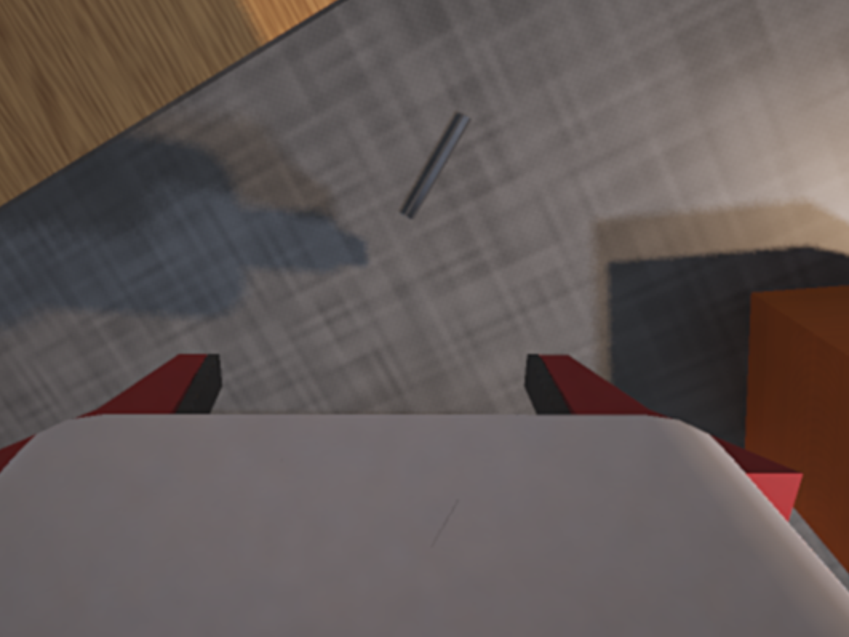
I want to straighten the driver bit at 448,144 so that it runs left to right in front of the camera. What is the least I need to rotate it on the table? 60°
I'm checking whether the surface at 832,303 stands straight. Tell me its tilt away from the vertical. 0°
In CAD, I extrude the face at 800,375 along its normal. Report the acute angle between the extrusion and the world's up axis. 90°
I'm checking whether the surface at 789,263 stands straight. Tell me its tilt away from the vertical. 90°
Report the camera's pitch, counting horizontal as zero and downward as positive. 69°
